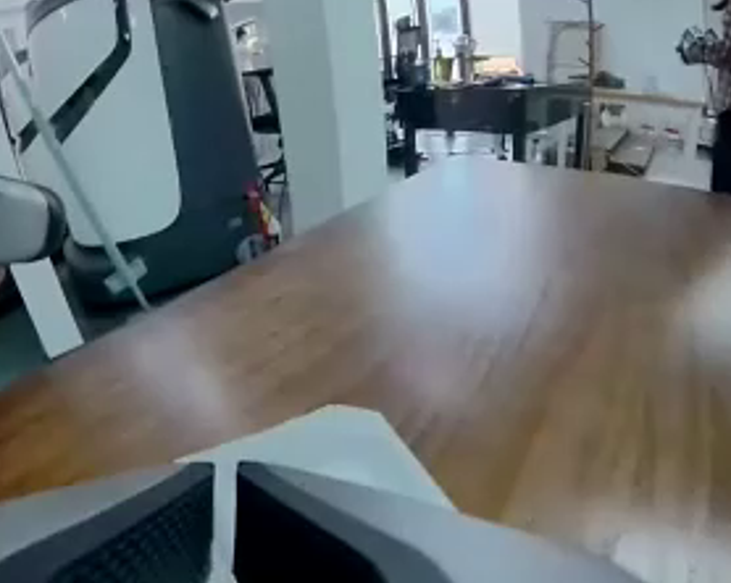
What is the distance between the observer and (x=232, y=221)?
1294 millimetres

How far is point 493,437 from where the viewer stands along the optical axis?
24.6 cm

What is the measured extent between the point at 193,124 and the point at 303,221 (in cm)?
47.2

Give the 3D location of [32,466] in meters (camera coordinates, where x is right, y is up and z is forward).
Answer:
(-0.210, -0.125, 0.191)

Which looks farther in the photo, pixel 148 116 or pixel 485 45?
pixel 485 45

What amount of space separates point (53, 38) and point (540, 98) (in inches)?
60.58

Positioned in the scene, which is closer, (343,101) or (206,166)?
(343,101)

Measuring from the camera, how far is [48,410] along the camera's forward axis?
0.236m

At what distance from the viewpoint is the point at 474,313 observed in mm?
365

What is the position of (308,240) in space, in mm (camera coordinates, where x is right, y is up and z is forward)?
(-71, 66, 512)

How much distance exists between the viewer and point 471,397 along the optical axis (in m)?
0.277

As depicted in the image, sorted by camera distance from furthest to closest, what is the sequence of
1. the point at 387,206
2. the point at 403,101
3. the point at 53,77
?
1. the point at 403,101
2. the point at 53,77
3. the point at 387,206

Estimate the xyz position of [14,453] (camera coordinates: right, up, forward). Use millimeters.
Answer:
(-234, -123, 195)

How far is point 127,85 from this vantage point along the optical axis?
0.917m

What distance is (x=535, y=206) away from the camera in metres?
0.603

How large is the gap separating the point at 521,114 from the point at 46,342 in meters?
1.565

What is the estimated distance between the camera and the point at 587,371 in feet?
0.972

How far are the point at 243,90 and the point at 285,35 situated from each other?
334 millimetres

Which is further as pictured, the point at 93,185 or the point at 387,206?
the point at 93,185

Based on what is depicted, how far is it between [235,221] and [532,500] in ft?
4.144

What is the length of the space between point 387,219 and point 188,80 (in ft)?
2.992

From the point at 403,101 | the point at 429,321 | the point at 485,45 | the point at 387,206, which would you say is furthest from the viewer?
the point at 485,45

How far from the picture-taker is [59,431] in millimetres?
220
